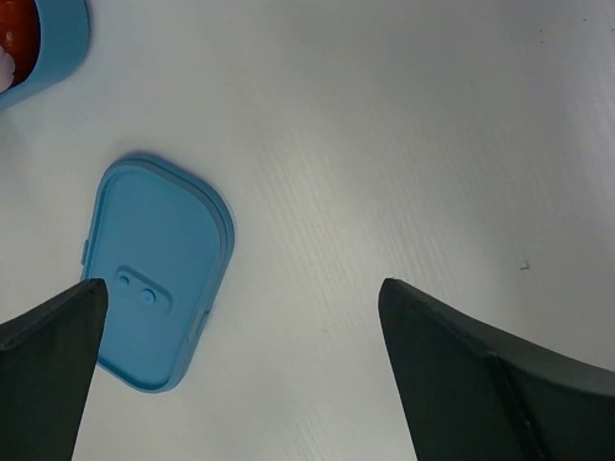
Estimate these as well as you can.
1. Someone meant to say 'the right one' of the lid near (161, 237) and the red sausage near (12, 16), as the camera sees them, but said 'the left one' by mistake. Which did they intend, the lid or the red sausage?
the lid
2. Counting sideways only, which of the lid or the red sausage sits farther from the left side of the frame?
the lid
